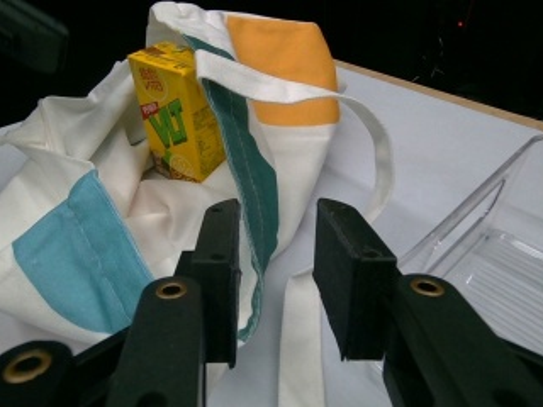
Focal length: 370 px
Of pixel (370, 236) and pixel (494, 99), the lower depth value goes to pixel (370, 236).
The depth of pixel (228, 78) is 19.6 centimeters.
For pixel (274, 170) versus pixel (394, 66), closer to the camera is pixel (274, 170).
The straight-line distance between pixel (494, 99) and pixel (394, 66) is 53.9 centimeters.
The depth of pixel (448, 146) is 36.2 centimeters.
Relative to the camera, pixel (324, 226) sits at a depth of 9.5 centimeters.
